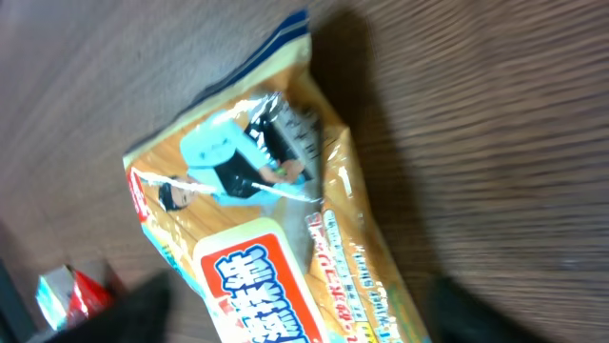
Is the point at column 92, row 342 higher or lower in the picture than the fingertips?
lower
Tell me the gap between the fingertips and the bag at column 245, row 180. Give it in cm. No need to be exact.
5
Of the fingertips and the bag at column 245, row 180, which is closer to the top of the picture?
the bag at column 245, row 180
